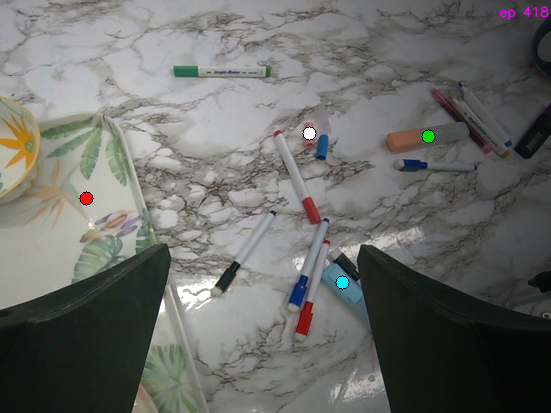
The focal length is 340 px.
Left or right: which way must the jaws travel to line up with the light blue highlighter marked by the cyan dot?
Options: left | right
right
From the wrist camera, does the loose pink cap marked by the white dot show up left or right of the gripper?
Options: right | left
right
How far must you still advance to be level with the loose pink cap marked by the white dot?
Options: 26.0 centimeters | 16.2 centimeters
26.0 centimeters
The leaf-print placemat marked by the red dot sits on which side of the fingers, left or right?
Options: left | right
left
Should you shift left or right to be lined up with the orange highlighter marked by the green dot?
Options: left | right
right
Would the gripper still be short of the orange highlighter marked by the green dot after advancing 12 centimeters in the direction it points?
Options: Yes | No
Yes
